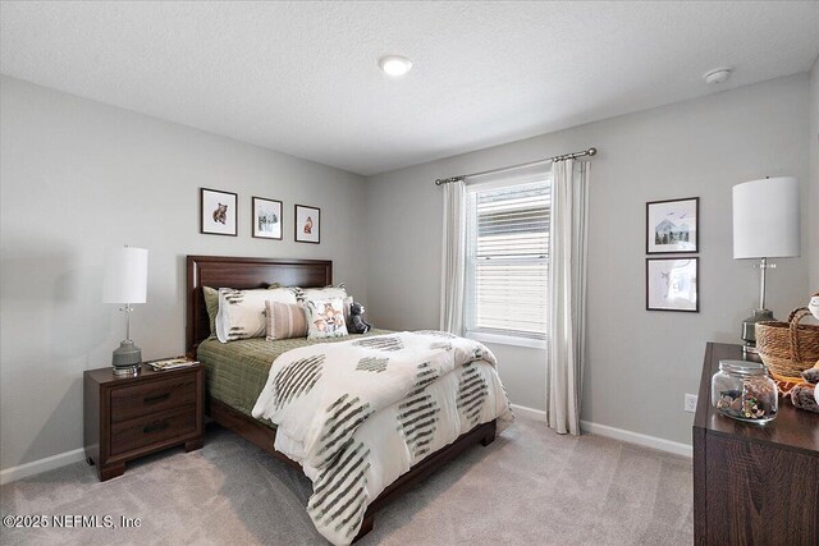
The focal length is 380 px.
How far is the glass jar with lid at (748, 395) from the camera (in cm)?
103.0
